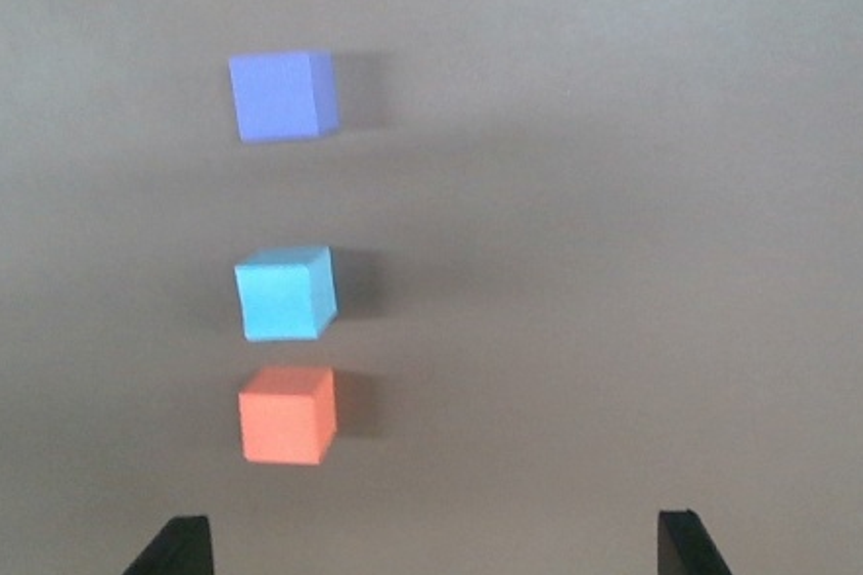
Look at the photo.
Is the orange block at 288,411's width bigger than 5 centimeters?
Yes
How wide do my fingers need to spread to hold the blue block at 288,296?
7.4 centimeters
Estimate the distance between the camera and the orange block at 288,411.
61.5 centimeters
